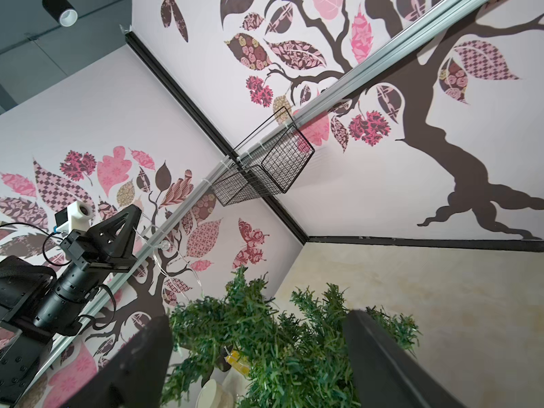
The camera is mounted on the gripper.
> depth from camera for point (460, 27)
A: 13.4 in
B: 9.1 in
A
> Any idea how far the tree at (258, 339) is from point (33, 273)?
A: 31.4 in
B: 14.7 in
B
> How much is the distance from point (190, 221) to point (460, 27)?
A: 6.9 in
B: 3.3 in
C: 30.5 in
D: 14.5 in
C
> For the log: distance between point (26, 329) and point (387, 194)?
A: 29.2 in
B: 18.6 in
A
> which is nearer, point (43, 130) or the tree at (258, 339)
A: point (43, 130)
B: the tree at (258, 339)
B
